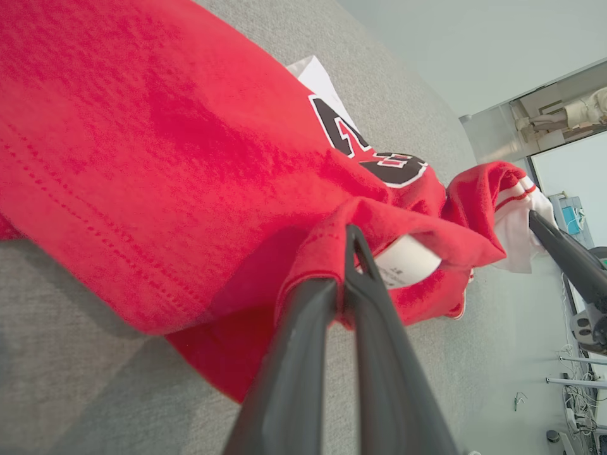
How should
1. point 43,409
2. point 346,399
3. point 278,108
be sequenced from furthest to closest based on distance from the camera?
point 346,399, point 278,108, point 43,409

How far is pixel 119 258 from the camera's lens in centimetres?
9.5

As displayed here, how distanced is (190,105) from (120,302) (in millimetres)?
69

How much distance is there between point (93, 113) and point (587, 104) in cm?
409.8

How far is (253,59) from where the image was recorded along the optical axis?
135 mm

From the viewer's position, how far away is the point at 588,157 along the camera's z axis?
8.802ft

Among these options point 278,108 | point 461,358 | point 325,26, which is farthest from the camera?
point 461,358

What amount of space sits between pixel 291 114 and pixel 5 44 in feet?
0.327

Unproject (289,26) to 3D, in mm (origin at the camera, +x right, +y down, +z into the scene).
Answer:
(-10, -145, 216)

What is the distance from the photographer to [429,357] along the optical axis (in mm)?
249

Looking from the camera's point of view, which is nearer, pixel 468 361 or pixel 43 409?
pixel 43 409

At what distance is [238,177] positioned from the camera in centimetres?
11.9

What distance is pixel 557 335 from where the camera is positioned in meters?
2.216

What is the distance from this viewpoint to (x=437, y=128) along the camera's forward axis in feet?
1.330

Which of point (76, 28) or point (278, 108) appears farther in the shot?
point (278, 108)

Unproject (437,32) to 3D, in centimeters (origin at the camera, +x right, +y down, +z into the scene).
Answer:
(33.2, -48.4, 71.5)

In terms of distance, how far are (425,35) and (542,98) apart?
131.61 inches

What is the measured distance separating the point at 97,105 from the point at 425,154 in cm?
31.7

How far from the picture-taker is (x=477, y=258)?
0.536 feet

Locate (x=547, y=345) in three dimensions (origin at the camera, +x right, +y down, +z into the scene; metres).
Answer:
(1.650, 0.802, 1.941)

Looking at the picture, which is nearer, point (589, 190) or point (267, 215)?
point (267, 215)

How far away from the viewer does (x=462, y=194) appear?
0.207 m

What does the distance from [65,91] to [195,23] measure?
0.052 meters
